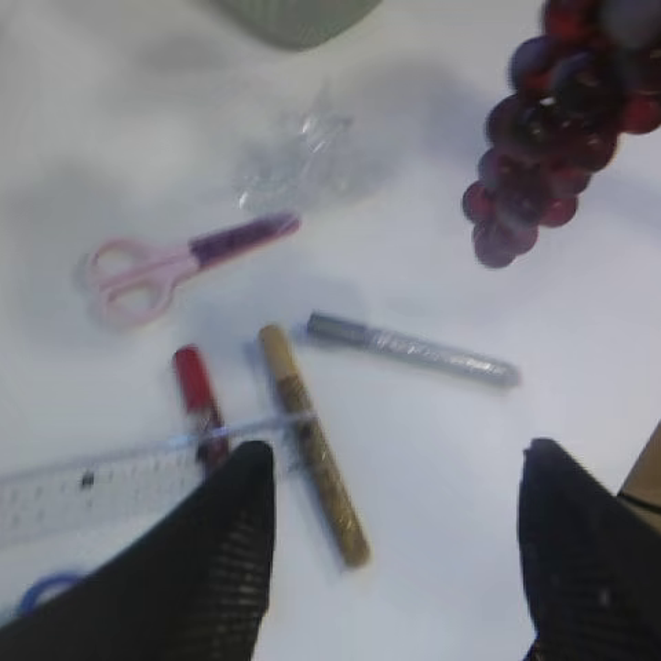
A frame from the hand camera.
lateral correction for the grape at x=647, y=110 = Right
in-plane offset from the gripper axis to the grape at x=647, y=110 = 8 centimetres right / 5 centimetres up
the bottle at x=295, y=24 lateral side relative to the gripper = Left
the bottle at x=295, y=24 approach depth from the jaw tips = 39 centimetres
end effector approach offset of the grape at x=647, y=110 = 12 centimetres
